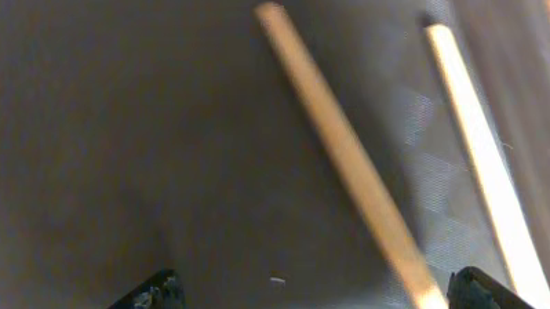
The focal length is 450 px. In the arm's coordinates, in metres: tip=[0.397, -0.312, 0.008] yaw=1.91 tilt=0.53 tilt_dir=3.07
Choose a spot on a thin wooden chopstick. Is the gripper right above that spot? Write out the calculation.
Thin wooden chopstick: pixel (368, 193)
Where the gripper would land: (304, 276)
Gap right in the picture: about 0.016 m
Gap up in the picture: about 0.020 m
Picture right, in the arm's axes = (cos(yaw), sin(yaw)) = (cos(1.91), sin(1.91)) = (-0.333, 0.943)
Picture up, in the arm's axes = (-sin(yaw), cos(yaw)) = (-0.943, -0.333)
Move = gap right * picture right + gap up * picture up = 0.016 * (-0.333, 0.943) + 0.020 * (-0.943, -0.333) = (-0.024, 0.008) m
Target = tip + move = (0.397, -0.312) + (-0.024, 0.008) = (0.373, -0.304) m
Distance to move = sqrt((-0.024)^2 + 0.008^2) = 0.025 m
Lined up (within 0.02 m)? 0.025 >= 0.02, so no
